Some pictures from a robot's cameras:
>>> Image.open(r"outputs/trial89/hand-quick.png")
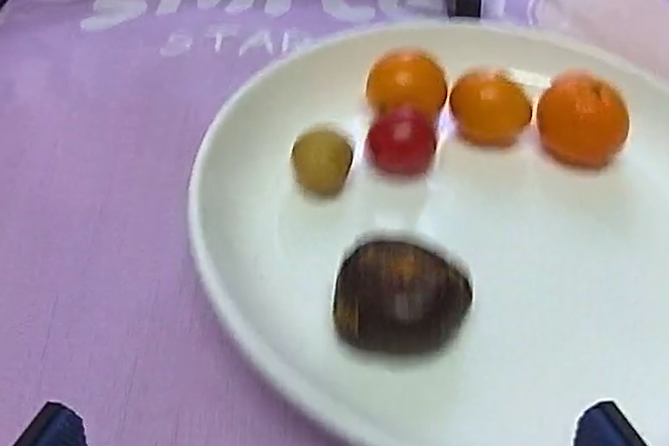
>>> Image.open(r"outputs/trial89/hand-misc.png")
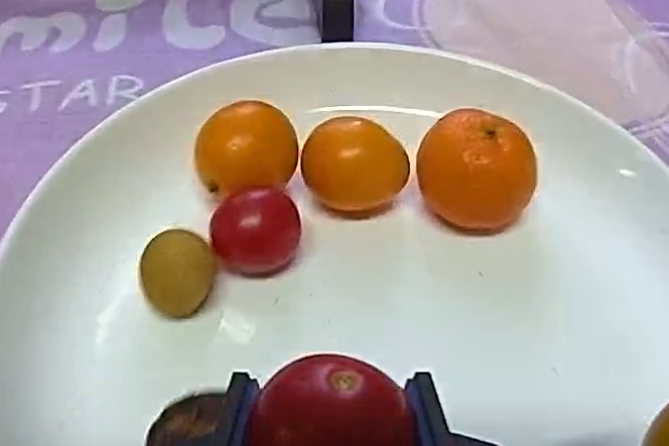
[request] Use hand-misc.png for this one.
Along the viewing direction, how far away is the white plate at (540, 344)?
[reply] approximately 20.2cm
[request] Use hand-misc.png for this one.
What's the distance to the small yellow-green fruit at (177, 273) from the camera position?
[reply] approximately 19.0cm
